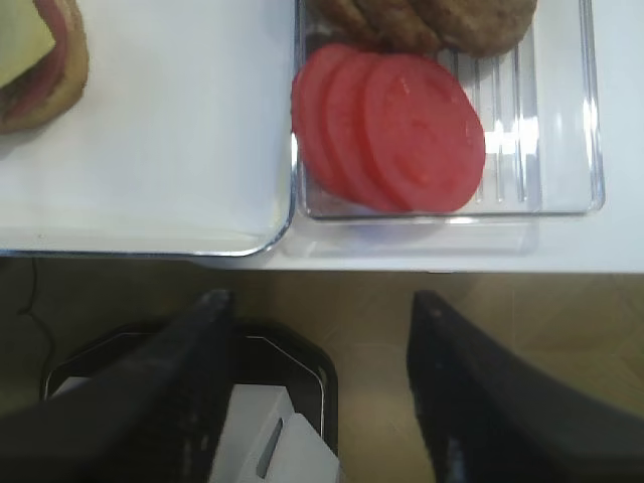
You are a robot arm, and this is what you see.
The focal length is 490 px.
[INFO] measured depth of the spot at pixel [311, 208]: 229 mm
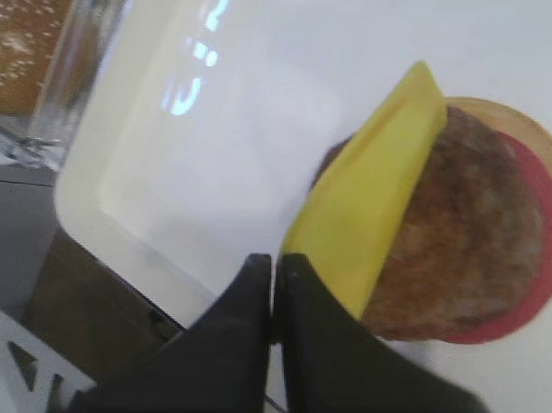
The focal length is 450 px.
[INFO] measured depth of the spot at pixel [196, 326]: 81 mm
